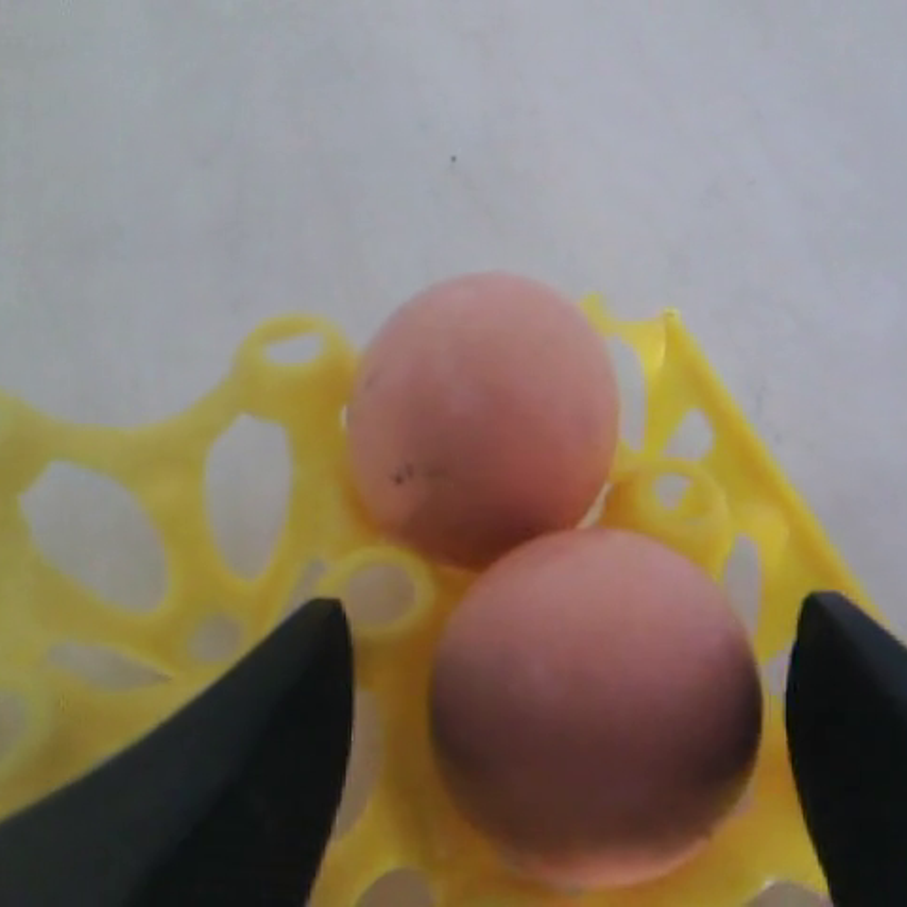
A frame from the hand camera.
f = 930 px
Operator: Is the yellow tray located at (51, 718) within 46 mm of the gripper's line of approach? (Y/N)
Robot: N
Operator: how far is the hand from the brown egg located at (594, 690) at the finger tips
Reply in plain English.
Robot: About 16 mm straight-line.
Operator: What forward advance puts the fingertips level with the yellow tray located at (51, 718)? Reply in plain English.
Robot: Around 5 mm to go.
